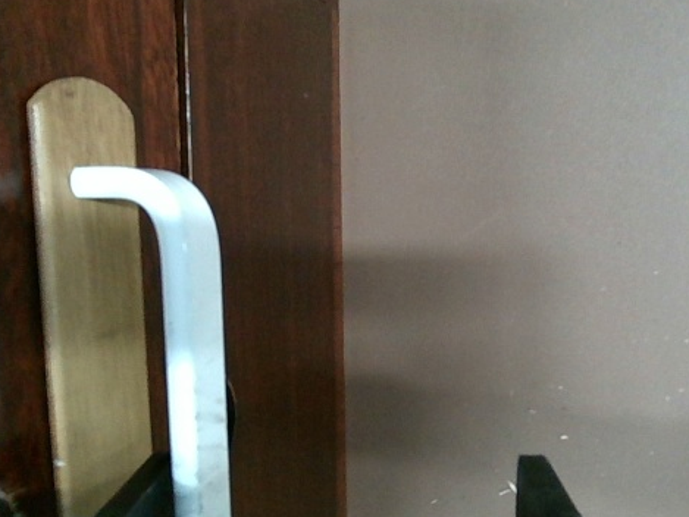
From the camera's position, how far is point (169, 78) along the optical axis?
0.168 m

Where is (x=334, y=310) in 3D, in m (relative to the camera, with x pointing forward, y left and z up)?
(0.277, 0.005, -0.025)

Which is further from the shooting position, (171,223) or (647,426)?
(647,426)

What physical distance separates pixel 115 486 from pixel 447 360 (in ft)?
0.521

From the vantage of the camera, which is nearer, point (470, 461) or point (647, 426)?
point (647, 426)

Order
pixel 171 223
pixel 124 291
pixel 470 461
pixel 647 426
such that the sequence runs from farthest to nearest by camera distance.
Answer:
pixel 470 461, pixel 647 426, pixel 124 291, pixel 171 223

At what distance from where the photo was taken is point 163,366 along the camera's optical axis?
160 millimetres

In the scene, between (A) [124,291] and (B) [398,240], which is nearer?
(A) [124,291]

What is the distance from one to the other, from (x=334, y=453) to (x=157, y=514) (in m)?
0.151

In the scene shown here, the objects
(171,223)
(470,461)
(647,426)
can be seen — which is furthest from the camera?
(470,461)

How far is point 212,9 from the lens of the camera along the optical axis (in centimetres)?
18.6

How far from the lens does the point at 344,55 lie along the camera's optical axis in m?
0.271

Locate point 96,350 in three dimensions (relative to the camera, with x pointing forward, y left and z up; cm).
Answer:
(14.0, 5.9, -2.2)

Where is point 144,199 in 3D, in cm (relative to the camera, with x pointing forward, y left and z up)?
(12.7, 4.3, 1.3)

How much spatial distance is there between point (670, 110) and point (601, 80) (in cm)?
2.9

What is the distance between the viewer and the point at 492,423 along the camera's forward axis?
0.842 ft

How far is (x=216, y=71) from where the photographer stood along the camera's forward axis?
0.617 ft

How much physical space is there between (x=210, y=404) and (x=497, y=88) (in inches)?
7.17

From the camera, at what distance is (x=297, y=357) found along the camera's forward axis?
0.244m

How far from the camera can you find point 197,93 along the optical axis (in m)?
0.179

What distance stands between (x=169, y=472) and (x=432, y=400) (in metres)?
0.147

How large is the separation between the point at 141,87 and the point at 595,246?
0.180 m

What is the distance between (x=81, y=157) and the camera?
0.138m
